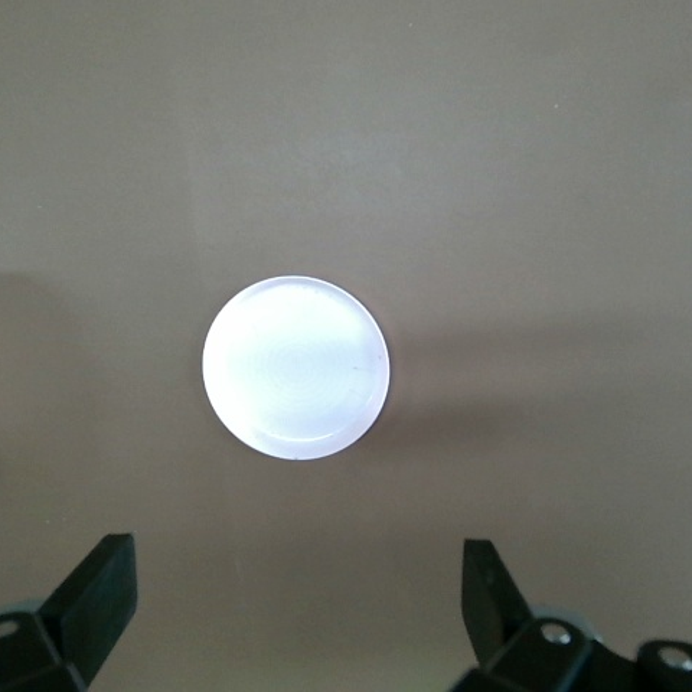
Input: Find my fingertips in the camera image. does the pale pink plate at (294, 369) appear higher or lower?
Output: Higher
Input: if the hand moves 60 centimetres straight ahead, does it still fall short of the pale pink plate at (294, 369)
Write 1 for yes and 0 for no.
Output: 0
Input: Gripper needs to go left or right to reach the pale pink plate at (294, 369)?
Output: Left
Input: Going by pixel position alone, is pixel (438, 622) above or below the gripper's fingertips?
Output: Below
